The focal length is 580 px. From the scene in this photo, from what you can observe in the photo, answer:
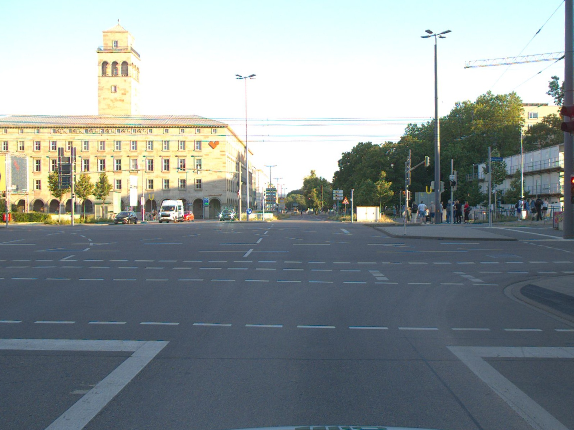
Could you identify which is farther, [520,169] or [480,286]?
[520,169]

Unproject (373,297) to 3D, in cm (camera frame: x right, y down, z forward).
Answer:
(156, 141, 1031)

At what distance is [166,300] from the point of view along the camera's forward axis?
31.5 ft

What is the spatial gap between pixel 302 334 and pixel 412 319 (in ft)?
6.16

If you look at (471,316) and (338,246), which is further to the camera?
(338,246)

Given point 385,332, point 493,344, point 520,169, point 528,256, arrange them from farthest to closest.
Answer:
1. point 520,169
2. point 528,256
3. point 385,332
4. point 493,344

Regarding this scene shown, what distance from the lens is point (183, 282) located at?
12.1 metres

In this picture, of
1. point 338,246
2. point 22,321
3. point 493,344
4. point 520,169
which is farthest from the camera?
point 520,169

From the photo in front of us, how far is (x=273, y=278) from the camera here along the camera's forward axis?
1268 centimetres

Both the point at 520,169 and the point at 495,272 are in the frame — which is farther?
the point at 520,169

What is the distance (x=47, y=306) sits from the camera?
910cm

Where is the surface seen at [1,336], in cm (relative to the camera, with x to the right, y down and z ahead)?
(-345, 140, 717)

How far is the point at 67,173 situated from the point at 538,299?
58.6 metres

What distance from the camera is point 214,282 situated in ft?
39.4

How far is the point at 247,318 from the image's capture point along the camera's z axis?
327 inches

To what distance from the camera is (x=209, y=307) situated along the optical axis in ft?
29.5

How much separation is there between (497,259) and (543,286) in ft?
15.8

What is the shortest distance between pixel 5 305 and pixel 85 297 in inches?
50.9

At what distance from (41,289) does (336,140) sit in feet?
98.2

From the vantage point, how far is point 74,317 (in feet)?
26.9

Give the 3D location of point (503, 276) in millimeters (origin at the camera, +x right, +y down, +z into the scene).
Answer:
(5068, 1374, 13369)

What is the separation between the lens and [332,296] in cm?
1022

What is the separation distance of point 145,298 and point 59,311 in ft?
5.27
